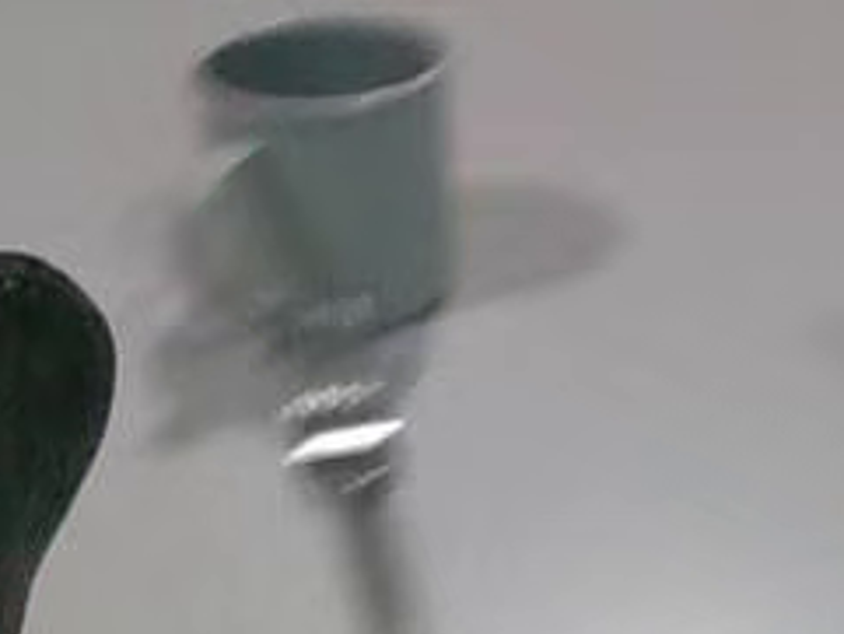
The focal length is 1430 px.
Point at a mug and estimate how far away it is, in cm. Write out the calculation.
Position in the image: (327, 110)
Edge pixels: (226, 178), (447, 167)
Size in the image = sqrt((447 - 226)^2 + (178 - 167)^2) = 221 px
Physical size ≈ 6.4 cm
Distance = focal length * physical size / size in the image = 1430 * 6.4 / 221 = 41.4 cm
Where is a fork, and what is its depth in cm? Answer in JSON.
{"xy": [341, 422], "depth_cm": 39.5}
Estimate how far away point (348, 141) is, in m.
0.397
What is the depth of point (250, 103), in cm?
39.3
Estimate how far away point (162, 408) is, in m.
0.406
